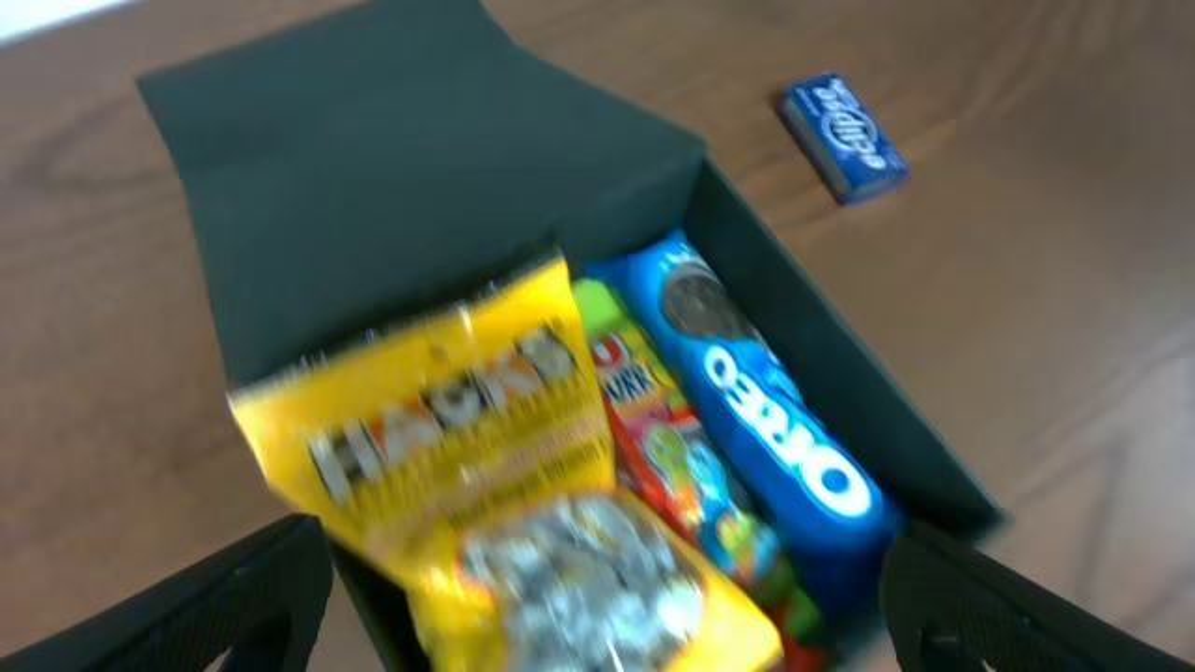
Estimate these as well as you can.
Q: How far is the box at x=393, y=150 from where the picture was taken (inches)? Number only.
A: 11.4
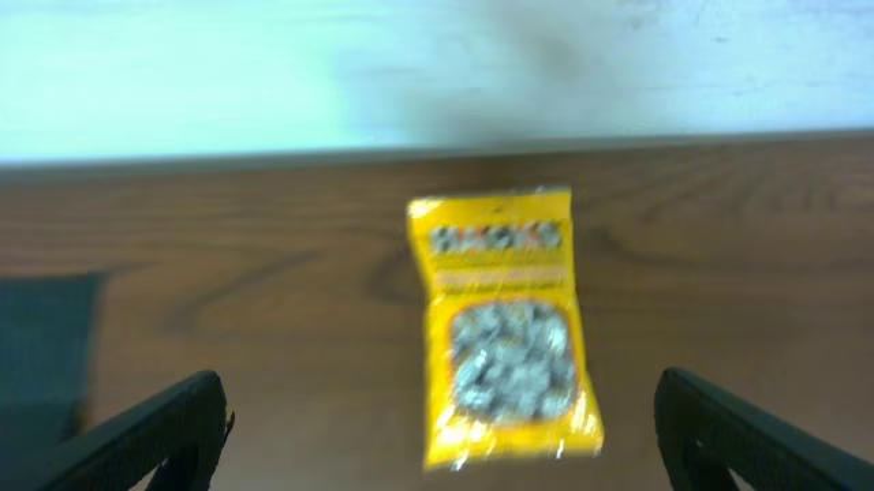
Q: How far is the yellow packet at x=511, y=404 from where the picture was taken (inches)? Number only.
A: 10.6
